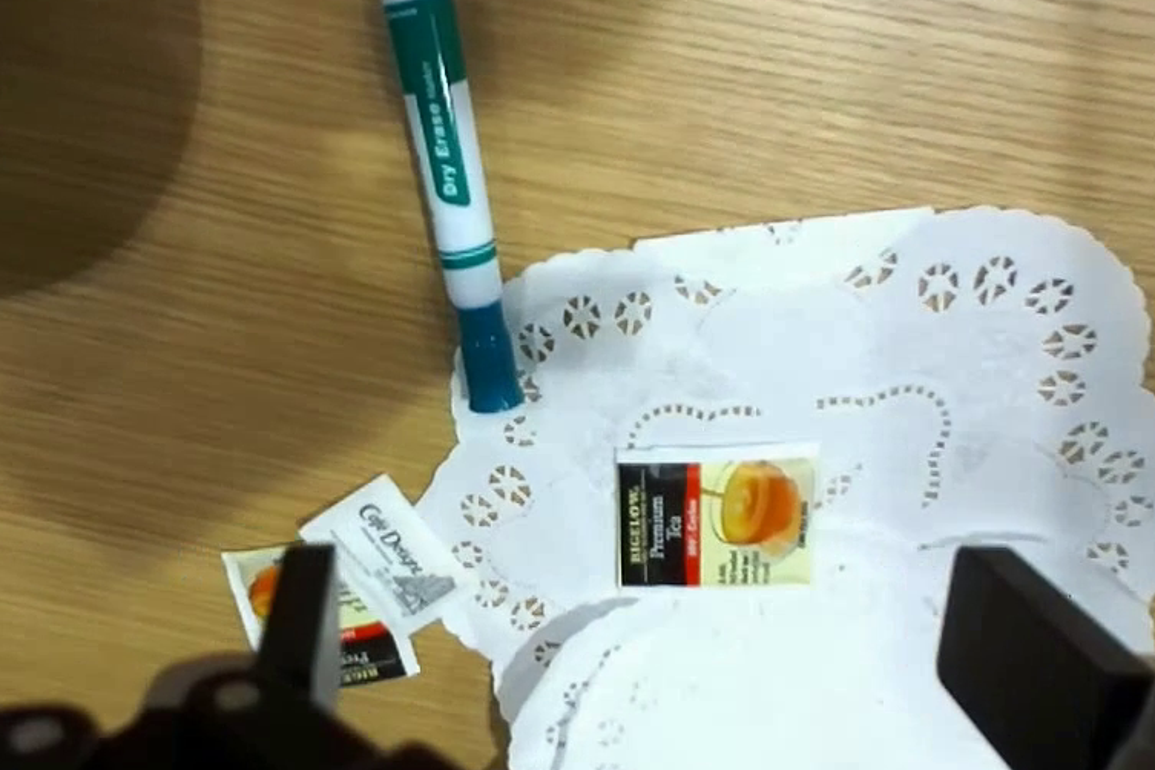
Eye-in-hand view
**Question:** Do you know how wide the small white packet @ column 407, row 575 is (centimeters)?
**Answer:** ~3.6 cm

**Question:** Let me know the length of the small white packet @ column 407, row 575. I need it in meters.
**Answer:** ~0.057 m

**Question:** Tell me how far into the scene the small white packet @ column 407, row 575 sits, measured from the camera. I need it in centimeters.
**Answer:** ~40.5 cm

